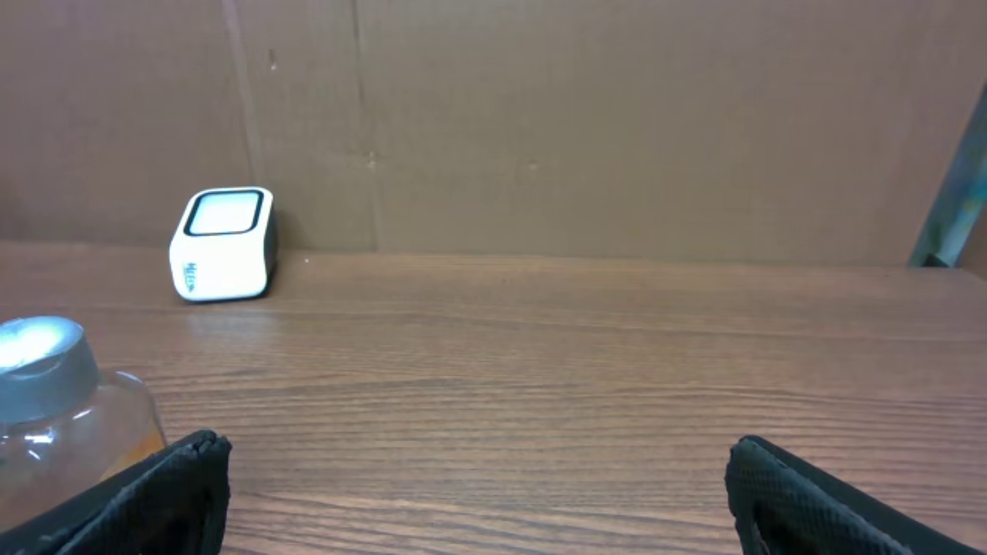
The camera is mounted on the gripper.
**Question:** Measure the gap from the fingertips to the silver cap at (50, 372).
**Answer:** 162 millimeters

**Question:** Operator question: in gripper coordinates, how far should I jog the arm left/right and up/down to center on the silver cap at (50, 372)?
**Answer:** 146 millimeters left, then 27 millimeters down

